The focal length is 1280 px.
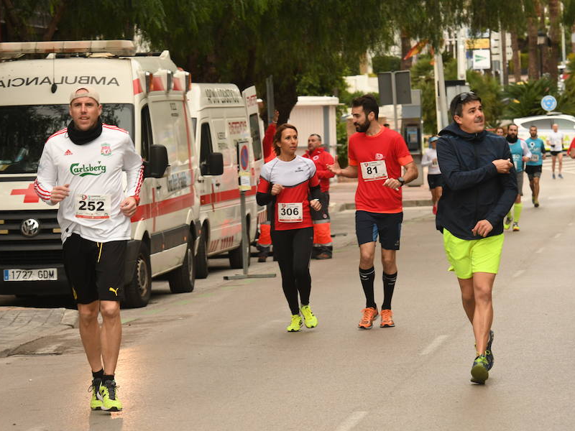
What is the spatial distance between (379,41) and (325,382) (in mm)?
15233

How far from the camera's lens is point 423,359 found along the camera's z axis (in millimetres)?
9435

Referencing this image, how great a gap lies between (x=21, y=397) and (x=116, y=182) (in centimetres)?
174

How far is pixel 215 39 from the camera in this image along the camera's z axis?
21.3 meters

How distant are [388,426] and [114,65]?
7.73 metres

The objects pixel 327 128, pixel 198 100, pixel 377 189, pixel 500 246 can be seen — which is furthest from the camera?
pixel 327 128

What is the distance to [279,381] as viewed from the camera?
8.76 metres

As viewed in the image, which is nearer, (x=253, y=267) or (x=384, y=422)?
(x=384, y=422)

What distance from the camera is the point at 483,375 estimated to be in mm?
8179

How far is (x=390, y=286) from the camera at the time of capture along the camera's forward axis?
11.1 metres

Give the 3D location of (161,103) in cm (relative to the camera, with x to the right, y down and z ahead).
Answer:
(-144, -129, 1461)

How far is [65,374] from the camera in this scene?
31.3 feet

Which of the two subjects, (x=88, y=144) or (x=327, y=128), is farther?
(x=327, y=128)

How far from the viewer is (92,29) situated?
58.0 ft

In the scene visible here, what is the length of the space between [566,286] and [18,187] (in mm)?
5966

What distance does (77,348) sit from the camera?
11037mm

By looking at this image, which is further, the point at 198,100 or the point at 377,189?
the point at 198,100

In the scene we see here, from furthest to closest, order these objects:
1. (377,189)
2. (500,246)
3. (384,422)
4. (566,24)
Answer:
(566,24) → (377,189) → (500,246) → (384,422)

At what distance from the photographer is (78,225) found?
7.95m

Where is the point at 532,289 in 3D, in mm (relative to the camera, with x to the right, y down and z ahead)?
(2660, 798, 13859)

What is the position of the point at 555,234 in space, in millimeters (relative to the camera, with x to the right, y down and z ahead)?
(4456, 316, 21229)

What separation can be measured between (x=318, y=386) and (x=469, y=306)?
1194 mm

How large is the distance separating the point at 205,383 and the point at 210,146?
29.3 ft
